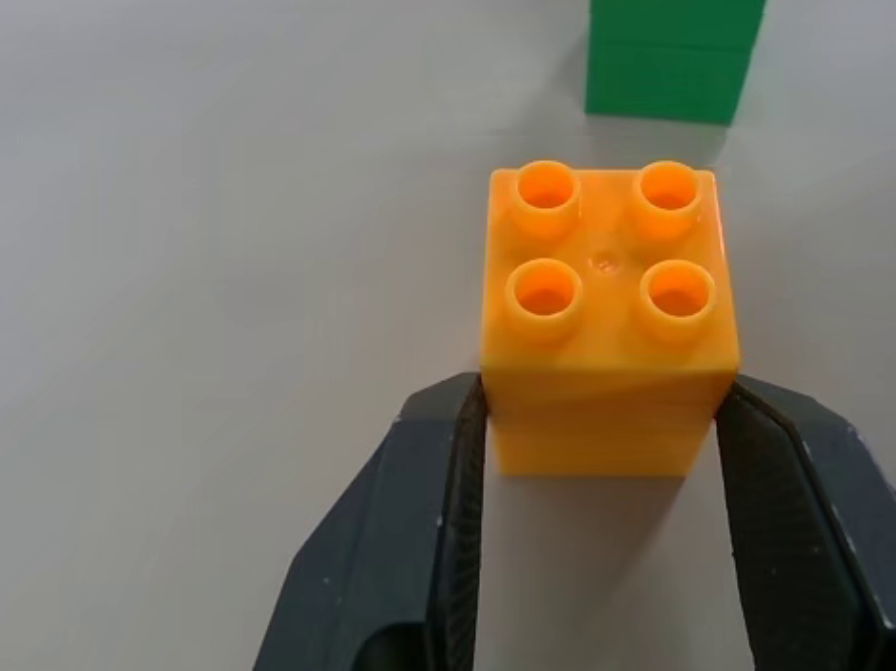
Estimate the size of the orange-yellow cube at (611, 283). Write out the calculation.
Real size ≈ 4.4 cm
Edge pixels: (611, 171), (611, 476)
Size in the image = 476 - 171 = 305 px
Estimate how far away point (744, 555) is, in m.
0.095
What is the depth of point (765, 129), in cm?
15.8
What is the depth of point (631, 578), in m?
0.107
